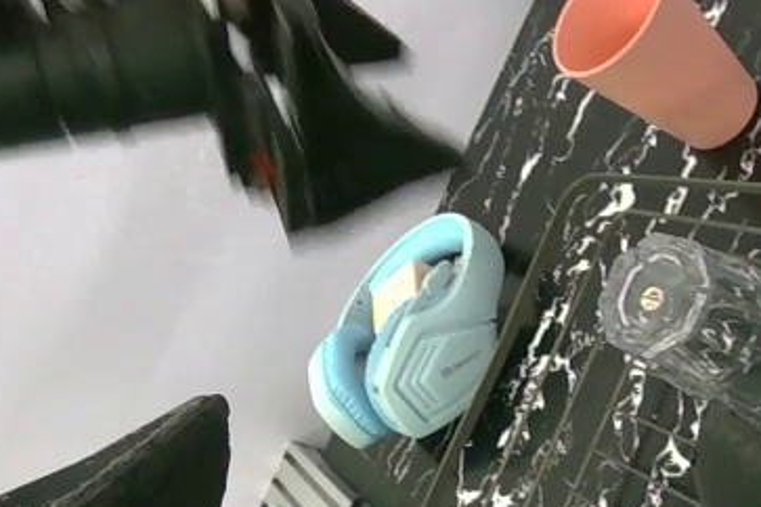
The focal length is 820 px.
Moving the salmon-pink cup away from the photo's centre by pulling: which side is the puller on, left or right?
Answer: right
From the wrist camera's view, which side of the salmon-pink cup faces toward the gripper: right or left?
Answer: left
